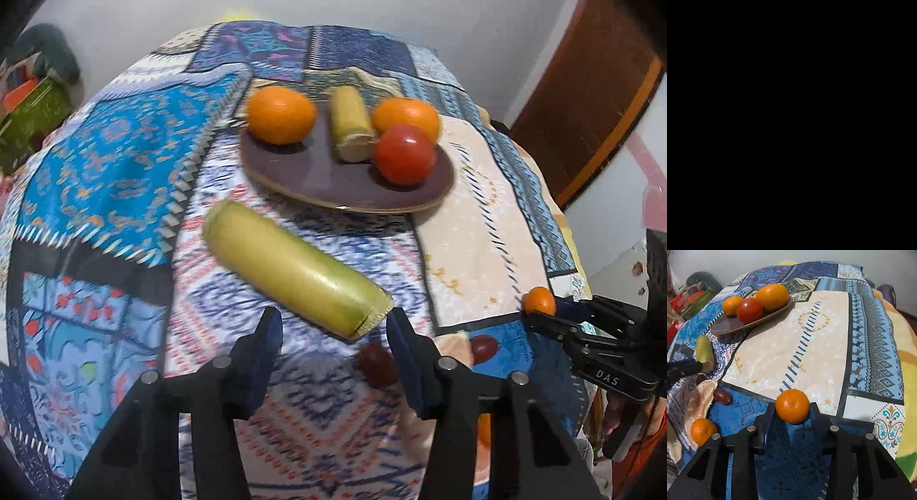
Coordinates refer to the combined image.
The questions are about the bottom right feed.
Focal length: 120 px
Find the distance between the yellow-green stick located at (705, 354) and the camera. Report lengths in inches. 6.4 in
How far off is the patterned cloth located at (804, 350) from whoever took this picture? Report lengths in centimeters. 15.9 cm
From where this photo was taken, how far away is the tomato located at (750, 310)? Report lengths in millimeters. 168 mm
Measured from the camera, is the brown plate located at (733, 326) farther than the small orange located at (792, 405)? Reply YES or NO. YES
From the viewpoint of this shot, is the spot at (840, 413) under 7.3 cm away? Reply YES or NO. NO
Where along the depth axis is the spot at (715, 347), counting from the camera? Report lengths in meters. 0.207 m
